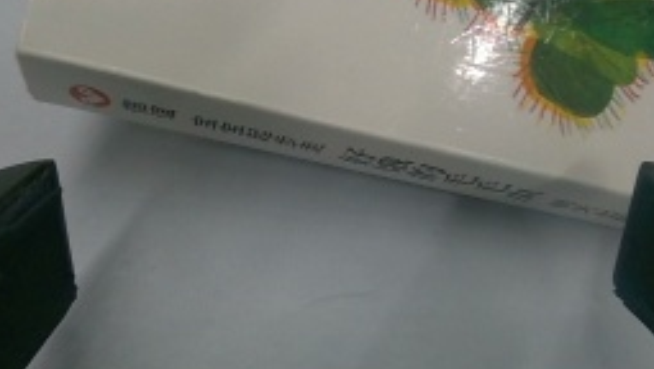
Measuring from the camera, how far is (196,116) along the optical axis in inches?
3.23

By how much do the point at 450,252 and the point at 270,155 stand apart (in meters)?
0.04

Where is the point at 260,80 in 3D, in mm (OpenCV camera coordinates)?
(-10, -15, 80)

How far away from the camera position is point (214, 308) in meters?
0.10

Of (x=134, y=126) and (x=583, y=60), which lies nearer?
(x=583, y=60)

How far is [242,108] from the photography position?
0.261 feet

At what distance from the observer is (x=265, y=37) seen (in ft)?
0.27

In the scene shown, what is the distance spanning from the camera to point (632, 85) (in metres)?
0.09

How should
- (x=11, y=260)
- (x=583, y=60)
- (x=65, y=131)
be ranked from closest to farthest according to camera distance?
(x=11, y=260) < (x=583, y=60) < (x=65, y=131)

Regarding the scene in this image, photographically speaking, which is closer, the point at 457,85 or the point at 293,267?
the point at 457,85

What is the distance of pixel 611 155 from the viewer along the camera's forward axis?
0.284ft

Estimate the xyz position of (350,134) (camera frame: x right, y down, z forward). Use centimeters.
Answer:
(0.3, -0.7, 8.1)

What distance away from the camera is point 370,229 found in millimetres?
114

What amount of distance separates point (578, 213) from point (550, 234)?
0.03 metres

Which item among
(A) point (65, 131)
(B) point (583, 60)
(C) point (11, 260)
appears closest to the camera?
(C) point (11, 260)

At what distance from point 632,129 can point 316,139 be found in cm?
4.9

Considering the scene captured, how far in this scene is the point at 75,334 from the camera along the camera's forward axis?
0.10m

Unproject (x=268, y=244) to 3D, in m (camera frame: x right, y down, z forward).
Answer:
(-0.012, 0.012, 0.110)

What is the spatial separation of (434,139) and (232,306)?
0.05 metres

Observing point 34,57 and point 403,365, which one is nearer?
point 34,57

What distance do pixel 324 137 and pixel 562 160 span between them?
0.04 meters

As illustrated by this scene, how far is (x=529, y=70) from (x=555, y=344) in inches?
2.15

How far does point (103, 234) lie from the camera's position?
0.11 meters
